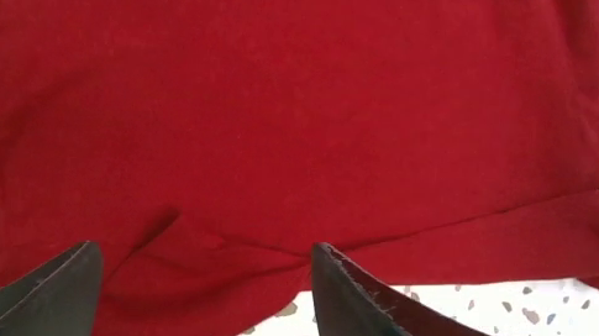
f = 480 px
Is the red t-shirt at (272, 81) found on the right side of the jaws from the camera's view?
Yep
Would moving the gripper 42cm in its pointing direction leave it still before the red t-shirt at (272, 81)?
Nope
